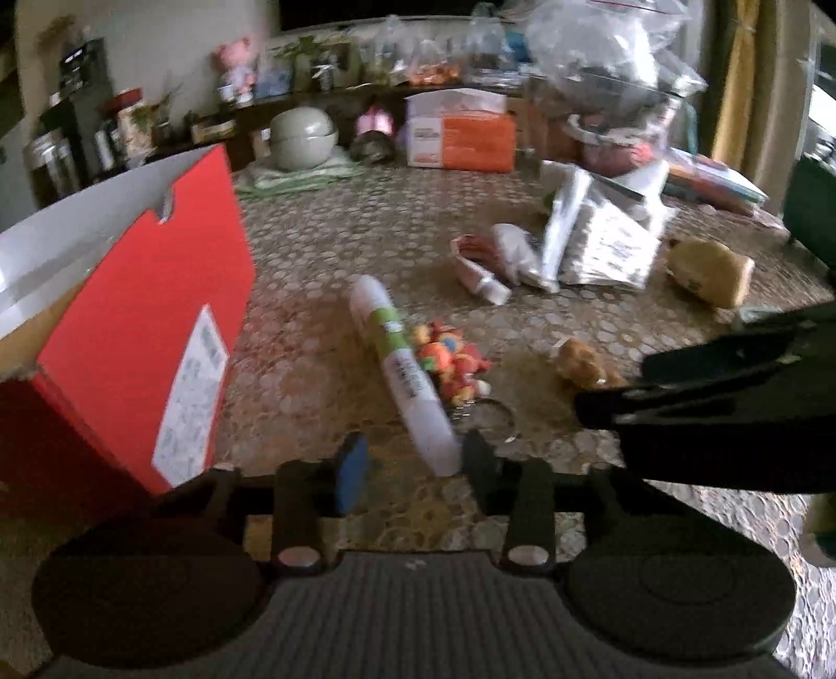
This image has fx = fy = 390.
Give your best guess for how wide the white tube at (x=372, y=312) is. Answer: 0.02 meters
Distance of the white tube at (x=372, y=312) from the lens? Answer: 0.22 meters
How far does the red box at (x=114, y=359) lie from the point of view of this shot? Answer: 0.10 meters
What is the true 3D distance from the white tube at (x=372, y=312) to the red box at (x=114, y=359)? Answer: 0.14 meters
